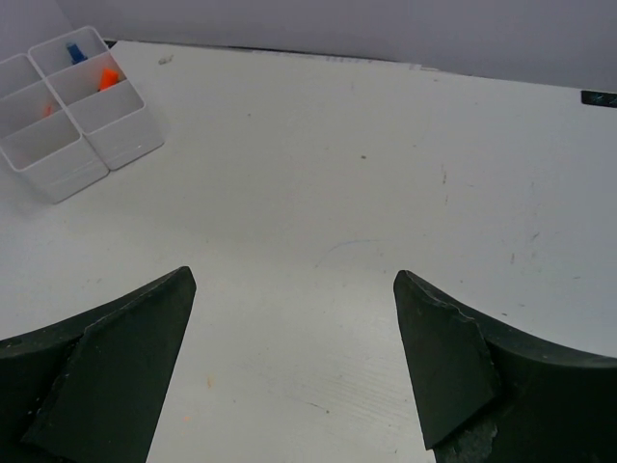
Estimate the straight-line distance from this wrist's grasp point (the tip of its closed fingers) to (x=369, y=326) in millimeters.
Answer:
260

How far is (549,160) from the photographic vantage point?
0.48m

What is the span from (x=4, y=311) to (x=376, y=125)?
0.54 m

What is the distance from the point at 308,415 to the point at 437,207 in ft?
0.92

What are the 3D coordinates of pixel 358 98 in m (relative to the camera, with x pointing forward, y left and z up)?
(0.595, -0.078, 0.219)

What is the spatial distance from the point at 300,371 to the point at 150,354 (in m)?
0.28

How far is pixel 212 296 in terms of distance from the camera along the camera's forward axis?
0.43 metres

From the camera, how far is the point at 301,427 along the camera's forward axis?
34.3 cm

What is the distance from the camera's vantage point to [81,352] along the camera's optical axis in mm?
77

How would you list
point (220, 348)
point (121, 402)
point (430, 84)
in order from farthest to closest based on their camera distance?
1. point (430, 84)
2. point (220, 348)
3. point (121, 402)

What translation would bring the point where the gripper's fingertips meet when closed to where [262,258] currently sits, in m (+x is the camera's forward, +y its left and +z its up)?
(0.300, 0.048, -0.009)

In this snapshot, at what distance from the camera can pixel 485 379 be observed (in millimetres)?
76

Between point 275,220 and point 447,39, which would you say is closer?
point 275,220

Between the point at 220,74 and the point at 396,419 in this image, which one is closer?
the point at 396,419

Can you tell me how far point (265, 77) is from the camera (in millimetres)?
656

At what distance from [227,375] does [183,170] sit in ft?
1.02

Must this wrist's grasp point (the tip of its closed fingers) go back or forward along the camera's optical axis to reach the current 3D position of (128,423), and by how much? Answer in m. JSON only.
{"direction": "back", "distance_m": 0.051}

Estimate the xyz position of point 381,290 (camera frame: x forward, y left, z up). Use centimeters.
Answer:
(41.0, -7.8, -5.8)

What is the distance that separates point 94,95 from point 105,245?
0.704 feet

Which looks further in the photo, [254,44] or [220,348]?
[254,44]

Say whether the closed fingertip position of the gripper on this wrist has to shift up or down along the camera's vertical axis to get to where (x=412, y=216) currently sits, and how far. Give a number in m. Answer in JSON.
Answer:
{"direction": "up", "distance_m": 0.042}

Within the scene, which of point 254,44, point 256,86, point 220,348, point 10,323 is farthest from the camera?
point 254,44

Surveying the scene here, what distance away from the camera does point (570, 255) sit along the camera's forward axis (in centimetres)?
40.7

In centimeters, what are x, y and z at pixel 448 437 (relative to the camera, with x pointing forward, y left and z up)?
(9.5, -3.6, -5.1)

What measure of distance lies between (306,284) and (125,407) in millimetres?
330

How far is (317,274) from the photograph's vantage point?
429 millimetres

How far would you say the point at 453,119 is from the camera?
54.6 cm
